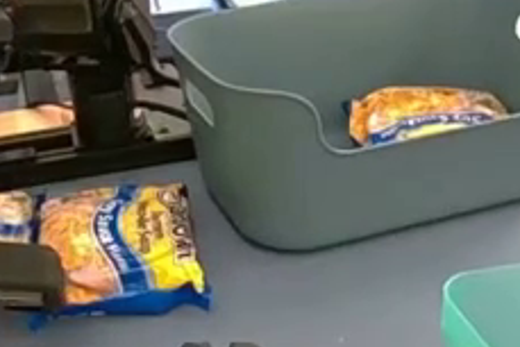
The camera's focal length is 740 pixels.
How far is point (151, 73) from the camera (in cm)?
58.9
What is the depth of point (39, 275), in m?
0.358
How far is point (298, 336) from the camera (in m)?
0.410
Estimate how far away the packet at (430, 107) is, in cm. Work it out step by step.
Physical size ≈ 11.1 cm
Opposite edges: (350, 121), (493, 96)
Apparent size = √((493 − 350)² + (121 − 96)²) = 145 px
Depth = focal length × physical size ÷ apparent size = 740 × 11.1 ÷ 145 = 56.6 cm
